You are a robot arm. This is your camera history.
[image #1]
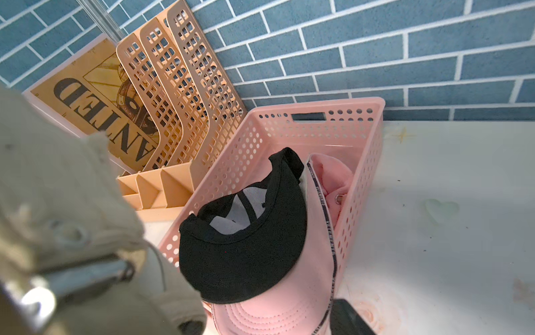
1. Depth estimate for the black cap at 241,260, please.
That's 24.7 cm.
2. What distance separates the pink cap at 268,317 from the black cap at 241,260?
About 6.2 cm apart.
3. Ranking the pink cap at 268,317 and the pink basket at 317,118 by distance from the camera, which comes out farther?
The pink basket is the more distant one.
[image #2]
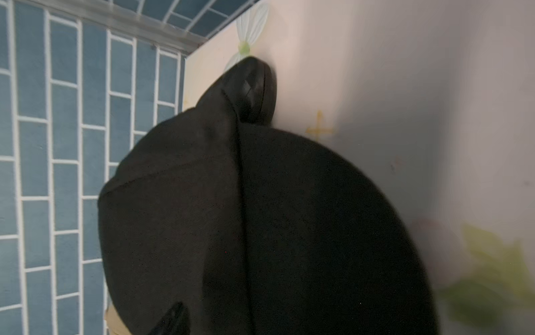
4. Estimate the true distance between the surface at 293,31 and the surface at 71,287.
They're about 58.9 cm apart.
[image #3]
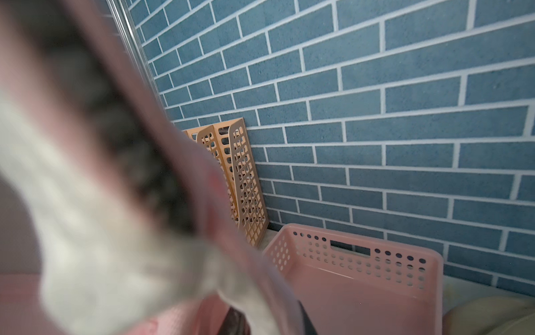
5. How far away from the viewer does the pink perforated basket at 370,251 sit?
It's about 38.6 cm away.
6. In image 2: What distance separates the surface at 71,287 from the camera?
Looks like 43.4 cm.
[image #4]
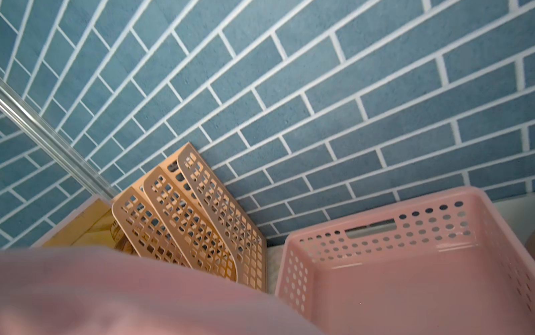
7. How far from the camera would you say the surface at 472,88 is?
Depth: 28.6 cm.
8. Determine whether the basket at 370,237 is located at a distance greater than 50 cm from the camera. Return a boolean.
false
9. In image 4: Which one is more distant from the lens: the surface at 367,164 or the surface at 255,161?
That's the surface at 255,161.
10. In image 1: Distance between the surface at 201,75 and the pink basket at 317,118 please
approx 27.1 cm
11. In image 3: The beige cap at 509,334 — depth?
Estimated at 20.9 cm.
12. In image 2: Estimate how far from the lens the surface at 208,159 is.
Around 12.4 cm.
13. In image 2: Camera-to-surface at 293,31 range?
I'd estimate 19.3 cm.
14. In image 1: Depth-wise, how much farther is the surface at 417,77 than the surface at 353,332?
Looks like 29.6 cm.
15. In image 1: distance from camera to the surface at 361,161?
It's about 28.0 cm away.
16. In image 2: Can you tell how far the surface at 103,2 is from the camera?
The camera is 37.2 cm from the surface at 103,2.
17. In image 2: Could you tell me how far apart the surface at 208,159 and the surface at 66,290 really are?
54.0 cm or so.
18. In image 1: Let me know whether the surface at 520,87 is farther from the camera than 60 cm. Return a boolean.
false
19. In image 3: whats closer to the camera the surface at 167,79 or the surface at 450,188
Closer: the surface at 450,188
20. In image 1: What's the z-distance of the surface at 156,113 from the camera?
It's 56.4 cm away.
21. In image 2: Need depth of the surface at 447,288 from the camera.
The depth is 9.9 cm.
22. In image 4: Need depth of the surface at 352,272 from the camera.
Estimated at 36.0 cm.
